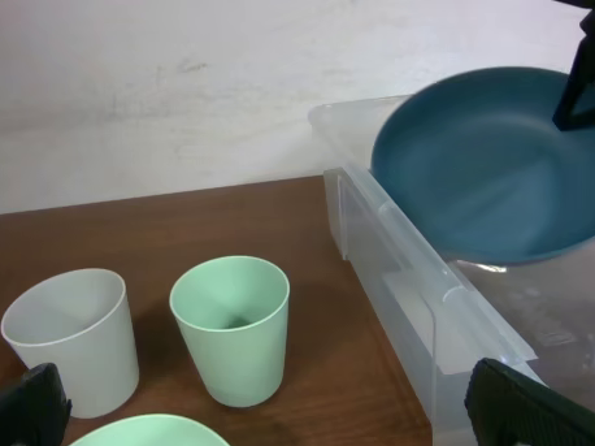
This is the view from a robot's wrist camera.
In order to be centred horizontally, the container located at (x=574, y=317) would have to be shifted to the left.
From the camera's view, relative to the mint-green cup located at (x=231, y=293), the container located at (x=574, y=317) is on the right.
